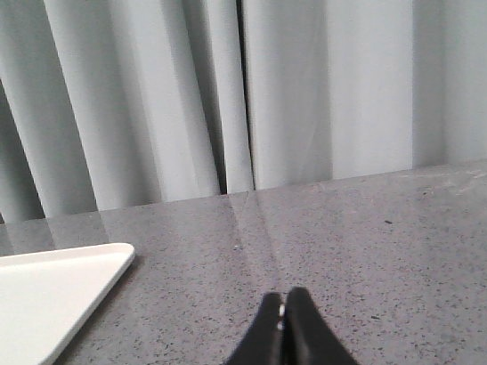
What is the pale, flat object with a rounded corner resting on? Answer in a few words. a speckled surface
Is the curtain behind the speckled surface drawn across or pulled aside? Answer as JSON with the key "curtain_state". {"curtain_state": "drawn across"}
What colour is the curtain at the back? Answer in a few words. white or light grey
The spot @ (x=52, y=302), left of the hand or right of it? That's left.
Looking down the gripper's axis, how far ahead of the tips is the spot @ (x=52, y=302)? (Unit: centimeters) Close to 24 centimetres.
